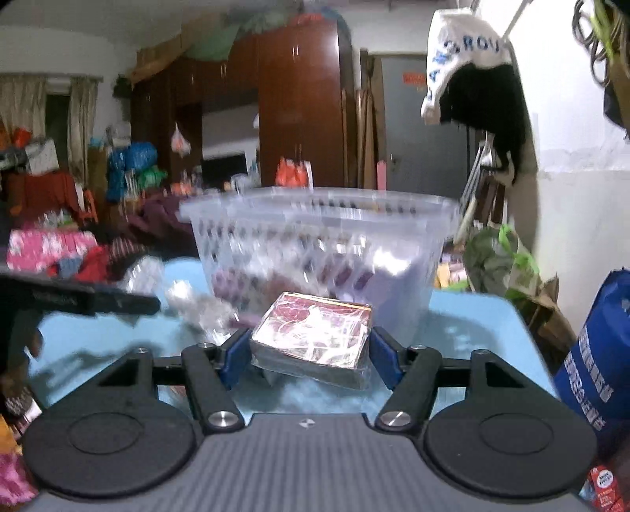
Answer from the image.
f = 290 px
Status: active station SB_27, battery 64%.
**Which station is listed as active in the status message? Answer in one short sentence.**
The active station is SB_27.

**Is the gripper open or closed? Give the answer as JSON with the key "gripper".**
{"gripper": "closed"}

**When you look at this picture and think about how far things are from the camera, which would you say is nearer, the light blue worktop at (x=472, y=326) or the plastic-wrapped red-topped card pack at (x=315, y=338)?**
the plastic-wrapped red-topped card pack

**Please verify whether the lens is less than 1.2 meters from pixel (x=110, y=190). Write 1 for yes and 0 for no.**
0

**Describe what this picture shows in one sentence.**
A black gripper with blue fingertips holds a small plastic-wrapped pack in front of a clear plastic basket on a light blue table, in a cluttered room with dark wooden cupboards behind.

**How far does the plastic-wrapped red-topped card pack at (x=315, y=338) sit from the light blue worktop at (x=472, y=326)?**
about 0.24 meters

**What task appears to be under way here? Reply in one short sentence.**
A gripper is handling a small plastic-wrapped pack next to a clear basket, perhaps to put it in or take it out.

